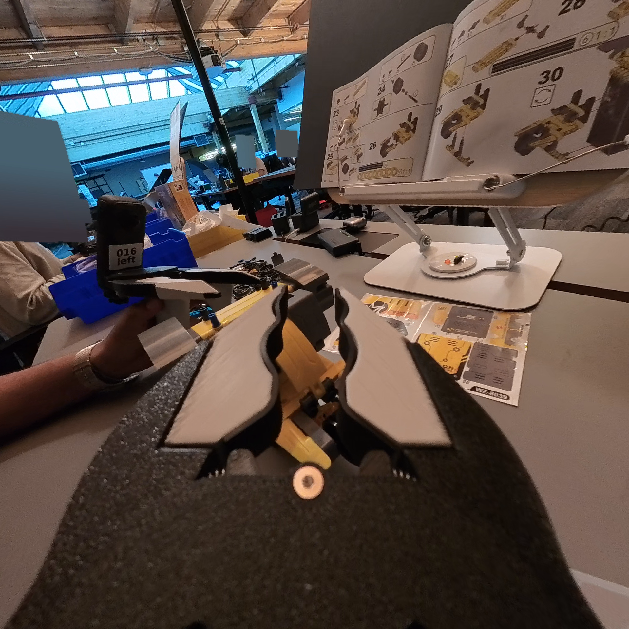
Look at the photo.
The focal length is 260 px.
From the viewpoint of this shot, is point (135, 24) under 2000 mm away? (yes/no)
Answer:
no
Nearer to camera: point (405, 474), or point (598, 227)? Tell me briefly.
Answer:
In the comparison between point (405, 474) and point (598, 227), the closer to the camera is point (405, 474).
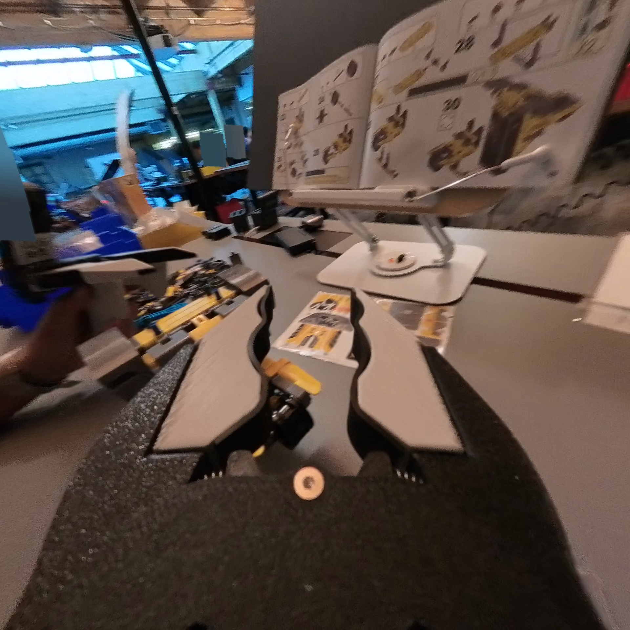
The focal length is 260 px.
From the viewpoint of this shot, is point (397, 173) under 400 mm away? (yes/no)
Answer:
yes
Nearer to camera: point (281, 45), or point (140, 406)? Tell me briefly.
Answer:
In the comparison between point (281, 45) and point (140, 406), the closer to the camera is point (140, 406).
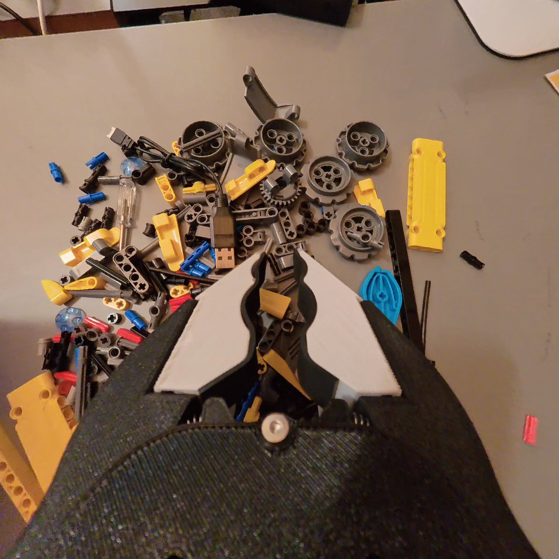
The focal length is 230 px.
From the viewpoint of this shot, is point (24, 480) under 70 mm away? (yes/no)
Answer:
no
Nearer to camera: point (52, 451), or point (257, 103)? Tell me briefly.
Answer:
In the comparison between point (52, 451) and point (257, 103), the closer to the camera is point (52, 451).
